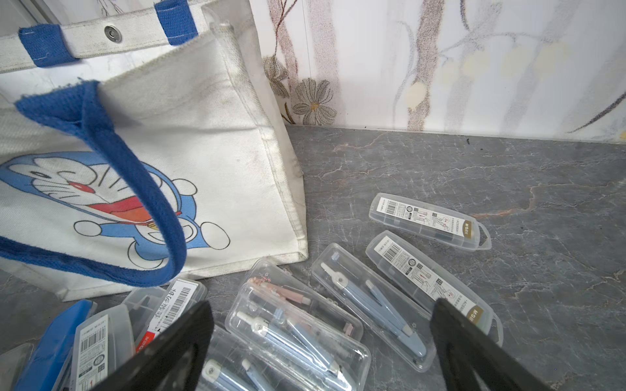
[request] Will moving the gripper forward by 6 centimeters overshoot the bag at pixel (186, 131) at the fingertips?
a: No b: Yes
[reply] a
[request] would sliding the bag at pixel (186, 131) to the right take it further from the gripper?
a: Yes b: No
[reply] b
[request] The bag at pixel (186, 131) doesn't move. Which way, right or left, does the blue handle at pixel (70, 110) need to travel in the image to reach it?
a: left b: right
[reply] b
